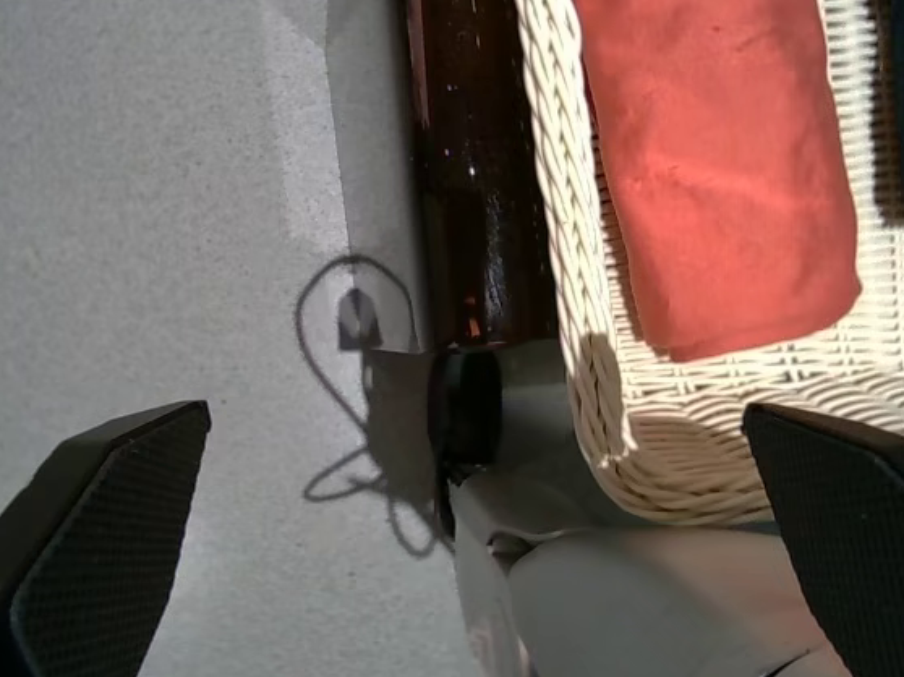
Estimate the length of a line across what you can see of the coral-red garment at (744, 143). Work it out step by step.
True size ≈ 8.8 cm
Opposite edges: (606, 168), (837, 128)
Apparent size = sqrt((837 - 606)^2 + (168 - 128)^2) = 234 px
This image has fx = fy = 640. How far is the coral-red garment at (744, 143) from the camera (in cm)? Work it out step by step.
Depth = focal length * true size / apparent size = 640 * 8.8 / 234 = 24.1 cm
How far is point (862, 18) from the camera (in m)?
0.26
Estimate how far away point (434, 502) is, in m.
0.63
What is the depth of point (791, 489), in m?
0.09
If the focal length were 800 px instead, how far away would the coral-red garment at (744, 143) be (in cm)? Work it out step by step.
Depth = focal length * true size / apparent size = 800 * 8.8 / 234 = 30.1 cm
